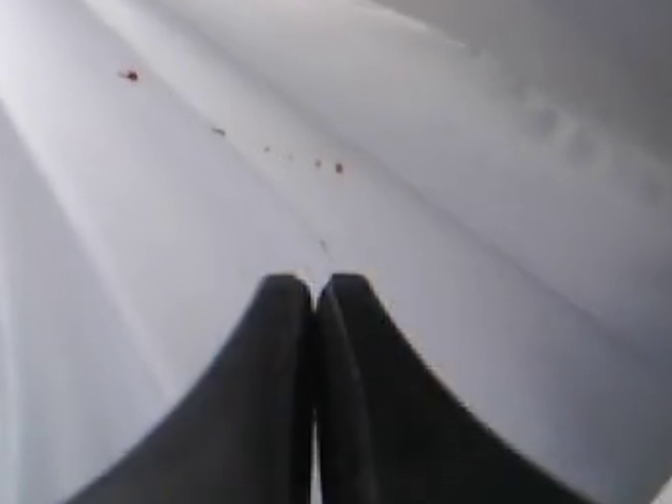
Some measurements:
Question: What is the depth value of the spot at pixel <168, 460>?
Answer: about 0.078 m

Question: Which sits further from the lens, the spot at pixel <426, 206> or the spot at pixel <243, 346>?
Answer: the spot at pixel <426, 206>

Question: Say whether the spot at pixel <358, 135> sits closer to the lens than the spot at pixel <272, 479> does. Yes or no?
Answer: no

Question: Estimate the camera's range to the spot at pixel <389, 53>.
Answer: about 0.904 m

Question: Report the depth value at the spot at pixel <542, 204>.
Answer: about 0.915 m

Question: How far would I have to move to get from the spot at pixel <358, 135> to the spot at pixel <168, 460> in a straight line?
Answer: about 0.857 m

